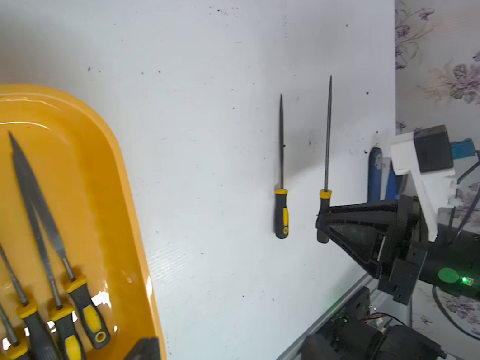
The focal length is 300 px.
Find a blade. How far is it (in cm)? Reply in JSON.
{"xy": [23, 168], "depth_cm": 22.3}
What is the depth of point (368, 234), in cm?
30.7
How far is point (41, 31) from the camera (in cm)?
22.5
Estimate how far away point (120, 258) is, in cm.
25.6
